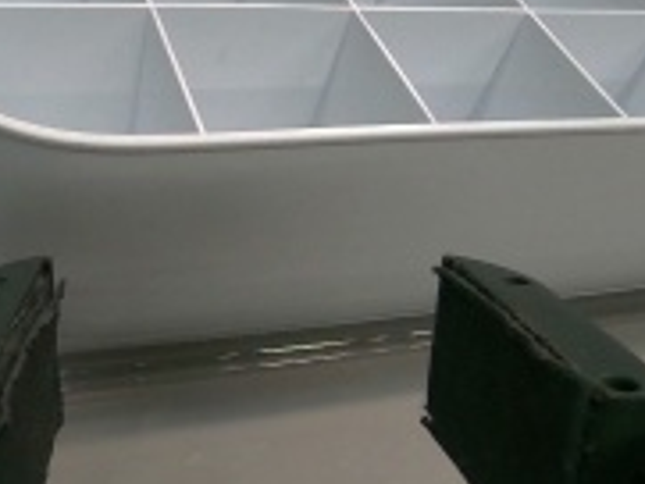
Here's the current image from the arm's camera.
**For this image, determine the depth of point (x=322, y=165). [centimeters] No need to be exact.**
16

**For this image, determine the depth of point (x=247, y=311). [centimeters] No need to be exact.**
20

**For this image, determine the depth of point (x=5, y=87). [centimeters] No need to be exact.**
20

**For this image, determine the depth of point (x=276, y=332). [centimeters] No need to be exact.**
21

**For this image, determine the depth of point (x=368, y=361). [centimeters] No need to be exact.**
22

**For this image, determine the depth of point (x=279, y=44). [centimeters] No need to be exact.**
23

